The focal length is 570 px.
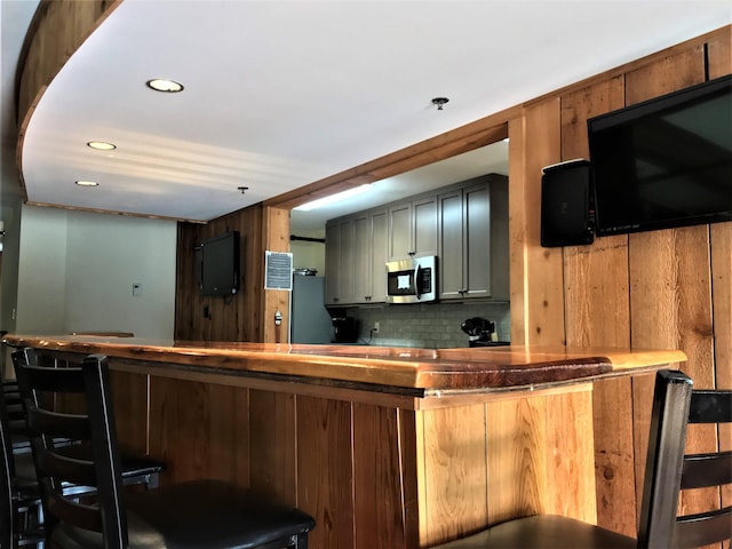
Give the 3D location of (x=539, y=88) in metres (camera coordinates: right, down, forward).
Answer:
(0.81, -0.87, 2.67)

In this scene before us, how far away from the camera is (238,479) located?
159 cm

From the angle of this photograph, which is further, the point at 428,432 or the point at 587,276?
the point at 587,276

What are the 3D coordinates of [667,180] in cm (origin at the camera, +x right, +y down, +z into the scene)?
(115, -36, 218)

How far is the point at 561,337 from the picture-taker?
2.63 metres

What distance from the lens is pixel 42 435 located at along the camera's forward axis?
1177 mm

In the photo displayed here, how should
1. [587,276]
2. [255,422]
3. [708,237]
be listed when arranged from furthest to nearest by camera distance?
[587,276]
[708,237]
[255,422]

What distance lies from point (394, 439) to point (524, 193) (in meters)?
2.01

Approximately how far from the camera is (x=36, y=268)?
590 cm

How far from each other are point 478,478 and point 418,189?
406 centimetres

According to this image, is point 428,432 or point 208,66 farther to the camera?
point 208,66

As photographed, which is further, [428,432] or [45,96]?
[45,96]

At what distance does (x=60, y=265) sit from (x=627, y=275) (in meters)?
5.68

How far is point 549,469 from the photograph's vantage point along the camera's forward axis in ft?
4.34

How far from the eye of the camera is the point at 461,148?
333 cm

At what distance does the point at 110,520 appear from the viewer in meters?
0.98

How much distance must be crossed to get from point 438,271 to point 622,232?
8.47 feet

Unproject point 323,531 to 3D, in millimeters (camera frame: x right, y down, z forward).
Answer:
(-98, 587, 1310)

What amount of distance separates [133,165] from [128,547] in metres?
3.42

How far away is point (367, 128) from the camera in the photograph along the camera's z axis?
3.23m

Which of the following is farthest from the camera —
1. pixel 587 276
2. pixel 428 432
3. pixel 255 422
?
pixel 587 276

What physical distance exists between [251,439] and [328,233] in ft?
16.2

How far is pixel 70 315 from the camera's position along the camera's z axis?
20.1ft
